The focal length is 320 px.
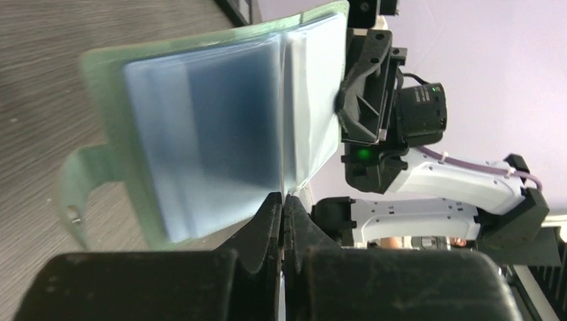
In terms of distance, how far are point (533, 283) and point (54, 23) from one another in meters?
4.357

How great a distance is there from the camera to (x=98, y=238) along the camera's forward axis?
0.780 ft

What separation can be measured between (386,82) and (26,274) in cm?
29.5

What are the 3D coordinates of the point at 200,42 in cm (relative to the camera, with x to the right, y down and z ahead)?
(-3.1, -4.5, 12.0)

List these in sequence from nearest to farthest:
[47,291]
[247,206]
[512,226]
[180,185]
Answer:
[47,291] < [180,185] < [247,206] < [512,226]

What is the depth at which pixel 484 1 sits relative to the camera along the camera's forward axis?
2.034 ft

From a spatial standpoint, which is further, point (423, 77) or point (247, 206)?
point (423, 77)

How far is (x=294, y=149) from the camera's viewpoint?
17.3 centimetres

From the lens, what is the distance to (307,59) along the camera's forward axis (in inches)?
6.28

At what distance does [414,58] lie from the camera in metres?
0.698

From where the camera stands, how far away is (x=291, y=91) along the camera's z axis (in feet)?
0.510

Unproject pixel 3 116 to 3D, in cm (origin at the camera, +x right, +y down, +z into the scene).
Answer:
(-16.5, -2.6, 18.6)

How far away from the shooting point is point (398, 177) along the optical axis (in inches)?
16.04

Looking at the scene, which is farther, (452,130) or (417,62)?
(452,130)

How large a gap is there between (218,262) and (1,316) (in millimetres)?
217

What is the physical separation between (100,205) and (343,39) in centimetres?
21.3

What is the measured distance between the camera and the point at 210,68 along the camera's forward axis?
0.126m

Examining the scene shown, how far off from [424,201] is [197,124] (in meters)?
0.477

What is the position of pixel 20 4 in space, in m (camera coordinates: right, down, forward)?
(-0.168, -0.099, 0.202)

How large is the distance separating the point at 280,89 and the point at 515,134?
80.6 cm

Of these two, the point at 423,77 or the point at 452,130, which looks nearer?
the point at 423,77

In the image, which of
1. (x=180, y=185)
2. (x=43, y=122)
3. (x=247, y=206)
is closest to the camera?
(x=180, y=185)

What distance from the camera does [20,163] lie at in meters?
0.192
